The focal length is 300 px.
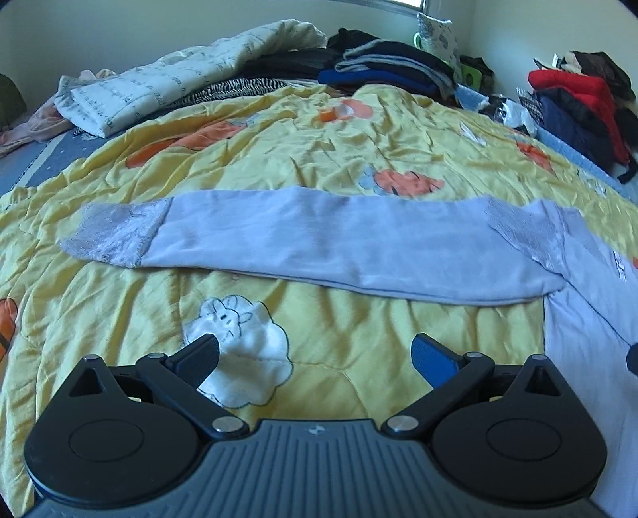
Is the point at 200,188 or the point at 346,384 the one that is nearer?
the point at 346,384

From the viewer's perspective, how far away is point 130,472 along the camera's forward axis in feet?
0.12

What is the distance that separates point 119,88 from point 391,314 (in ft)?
2.66

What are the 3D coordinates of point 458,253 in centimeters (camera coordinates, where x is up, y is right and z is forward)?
(0.9, 11.1, 21.4)

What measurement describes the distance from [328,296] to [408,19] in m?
2.43

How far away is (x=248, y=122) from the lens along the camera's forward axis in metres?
0.41

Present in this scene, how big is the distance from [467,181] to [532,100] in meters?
1.41

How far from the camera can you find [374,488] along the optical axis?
41mm

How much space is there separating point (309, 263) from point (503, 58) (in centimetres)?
270.3

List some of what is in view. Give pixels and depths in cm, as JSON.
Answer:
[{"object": "cream quilted blanket", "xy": [191, 71], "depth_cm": 58.9}]

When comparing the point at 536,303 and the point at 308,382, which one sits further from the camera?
the point at 536,303

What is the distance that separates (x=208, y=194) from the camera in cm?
23.9

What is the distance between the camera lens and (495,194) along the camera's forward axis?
0.29 meters

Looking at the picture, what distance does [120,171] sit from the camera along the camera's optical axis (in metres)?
0.31

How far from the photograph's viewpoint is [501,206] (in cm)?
25.8

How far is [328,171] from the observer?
0.922 ft

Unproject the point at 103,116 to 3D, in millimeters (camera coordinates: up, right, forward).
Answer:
(313, -447, 451)

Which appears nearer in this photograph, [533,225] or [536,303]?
[536,303]
